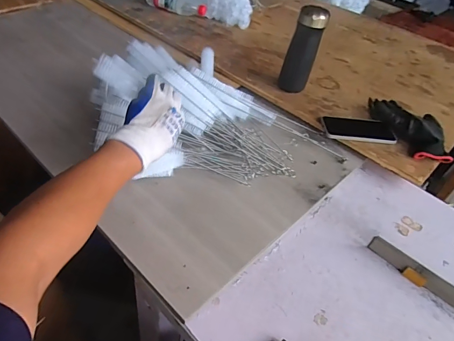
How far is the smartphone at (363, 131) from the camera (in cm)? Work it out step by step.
Edges: (323, 127), (393, 133)
Actual size parallel to the image plane ≈ 17.1 cm
Size in pixels = √((393 − 323)² + (133 − 127)²) = 70 px
Focal length ≈ 350 px
Depth = focal length × actual size / size in pixels = 350 × 17.1 / 70 = 85.5 cm
